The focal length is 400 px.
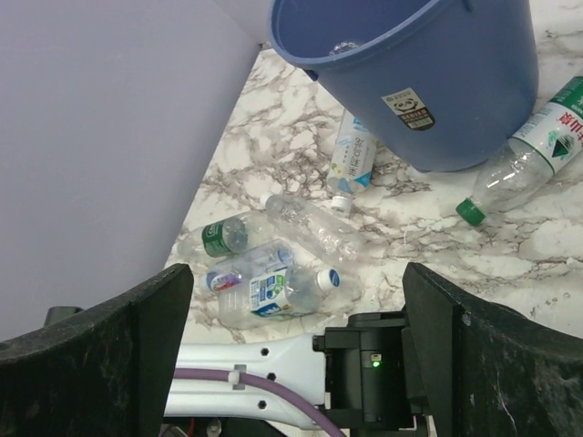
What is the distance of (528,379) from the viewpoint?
63 millimetres

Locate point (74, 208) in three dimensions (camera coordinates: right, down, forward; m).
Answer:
(-0.414, -0.020, 0.775)

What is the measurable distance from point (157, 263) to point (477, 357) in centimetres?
89.4

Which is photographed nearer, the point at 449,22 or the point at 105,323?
the point at 105,323

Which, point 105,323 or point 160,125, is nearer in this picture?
point 105,323

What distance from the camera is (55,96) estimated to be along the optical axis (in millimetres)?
733

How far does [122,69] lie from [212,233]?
0.395 m

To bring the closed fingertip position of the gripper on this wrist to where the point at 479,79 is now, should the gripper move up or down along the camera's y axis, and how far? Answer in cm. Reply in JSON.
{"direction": "up", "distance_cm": 14.8}

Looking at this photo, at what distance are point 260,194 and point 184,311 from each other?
62.7cm

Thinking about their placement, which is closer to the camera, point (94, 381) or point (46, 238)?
point (94, 381)

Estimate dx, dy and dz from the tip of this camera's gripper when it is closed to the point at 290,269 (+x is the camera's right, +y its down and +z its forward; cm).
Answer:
(-0.3, 5.2, 41.3)

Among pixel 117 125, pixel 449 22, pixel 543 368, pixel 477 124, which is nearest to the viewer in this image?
pixel 543 368

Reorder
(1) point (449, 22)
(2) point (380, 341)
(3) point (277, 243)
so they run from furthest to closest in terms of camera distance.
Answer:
(3) point (277, 243)
(1) point (449, 22)
(2) point (380, 341)

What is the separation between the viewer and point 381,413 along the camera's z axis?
0.249 meters

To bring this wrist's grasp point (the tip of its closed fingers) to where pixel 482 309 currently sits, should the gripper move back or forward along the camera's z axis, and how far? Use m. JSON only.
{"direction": "back", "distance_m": 0.056}

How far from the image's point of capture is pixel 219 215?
0.818 meters

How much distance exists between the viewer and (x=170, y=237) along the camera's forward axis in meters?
0.922

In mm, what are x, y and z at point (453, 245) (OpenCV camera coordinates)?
(203, 34, 483)

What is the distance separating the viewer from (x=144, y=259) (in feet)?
2.901

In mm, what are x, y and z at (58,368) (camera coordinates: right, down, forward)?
(-42, 27, 74)

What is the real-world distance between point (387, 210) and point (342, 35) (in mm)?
241

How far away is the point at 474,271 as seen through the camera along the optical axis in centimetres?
45.4

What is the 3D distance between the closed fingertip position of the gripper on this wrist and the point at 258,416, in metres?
0.160

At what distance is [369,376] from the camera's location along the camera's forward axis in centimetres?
26.0

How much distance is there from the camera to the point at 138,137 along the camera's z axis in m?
0.847

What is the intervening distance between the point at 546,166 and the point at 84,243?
789mm

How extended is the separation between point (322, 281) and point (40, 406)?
1.560ft
